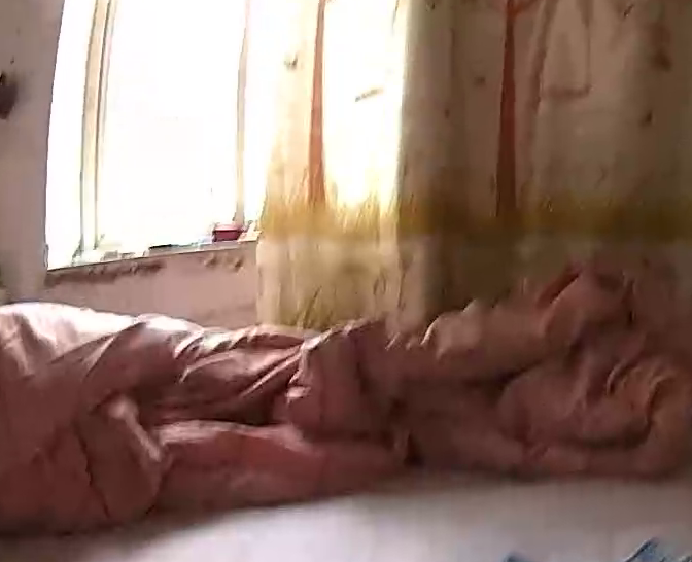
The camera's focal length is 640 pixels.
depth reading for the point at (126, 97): 1.8 m
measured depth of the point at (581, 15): 1.3 m
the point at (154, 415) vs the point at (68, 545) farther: the point at (154, 415)
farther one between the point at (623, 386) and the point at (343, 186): the point at (343, 186)
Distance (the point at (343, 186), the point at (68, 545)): 1.0 m
